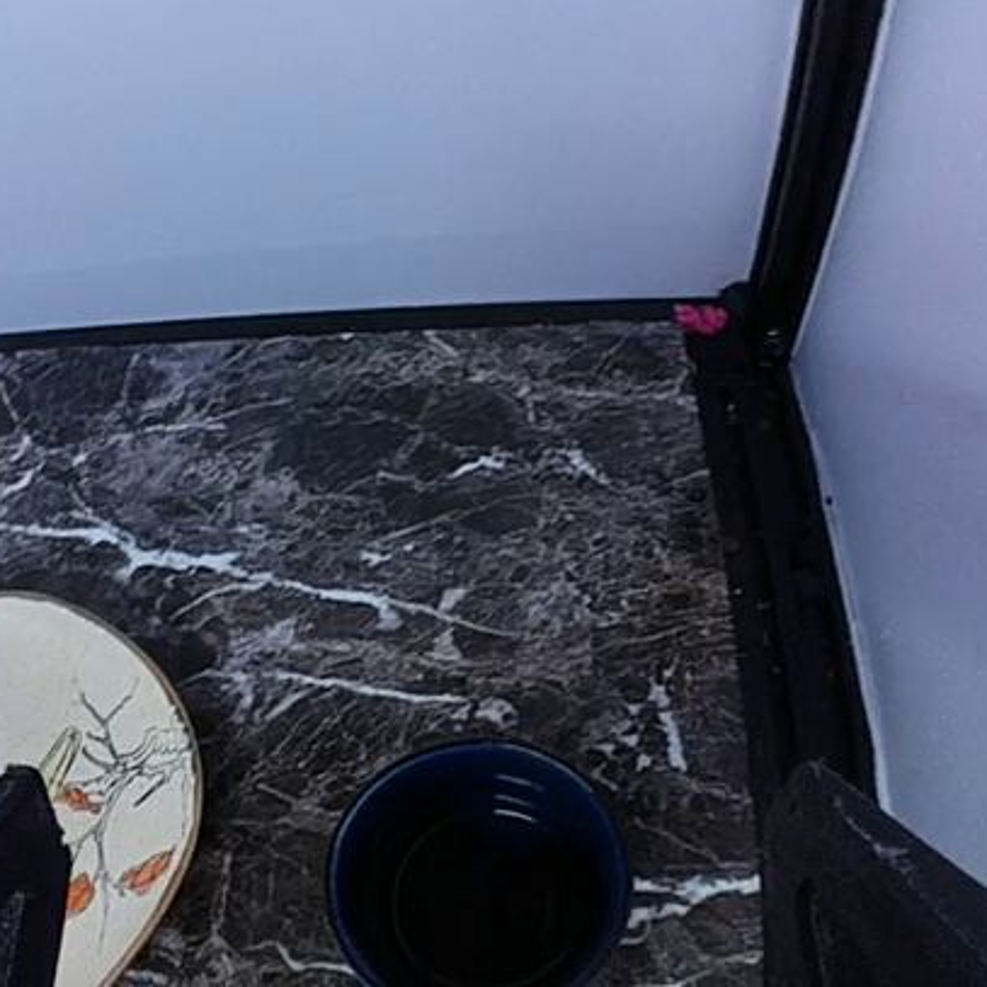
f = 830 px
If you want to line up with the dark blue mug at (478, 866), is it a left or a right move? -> right
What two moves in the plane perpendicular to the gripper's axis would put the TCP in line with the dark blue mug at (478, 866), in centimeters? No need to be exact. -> 2 cm right and 18 cm down
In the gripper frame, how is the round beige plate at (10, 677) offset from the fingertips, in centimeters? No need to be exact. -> 19 cm left, 18 cm down and 19 cm forward
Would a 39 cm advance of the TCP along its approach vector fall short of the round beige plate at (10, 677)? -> nope
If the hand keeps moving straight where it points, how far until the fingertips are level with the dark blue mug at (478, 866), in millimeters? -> roughly 111 mm
